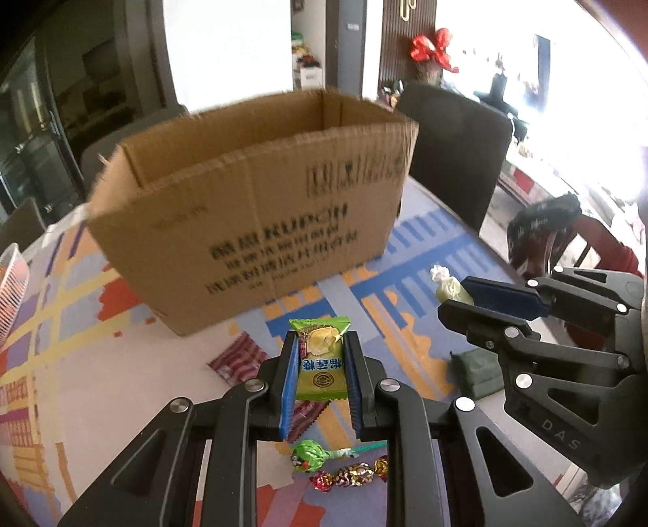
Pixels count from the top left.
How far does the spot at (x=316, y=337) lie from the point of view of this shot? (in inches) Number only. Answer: 4.6
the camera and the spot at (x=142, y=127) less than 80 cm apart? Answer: Yes
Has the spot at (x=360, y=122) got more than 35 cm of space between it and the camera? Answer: No
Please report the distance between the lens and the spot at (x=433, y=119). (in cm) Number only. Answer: 55.3
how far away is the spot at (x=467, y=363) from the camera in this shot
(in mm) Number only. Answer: 183
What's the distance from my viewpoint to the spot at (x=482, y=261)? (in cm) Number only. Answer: 26.8
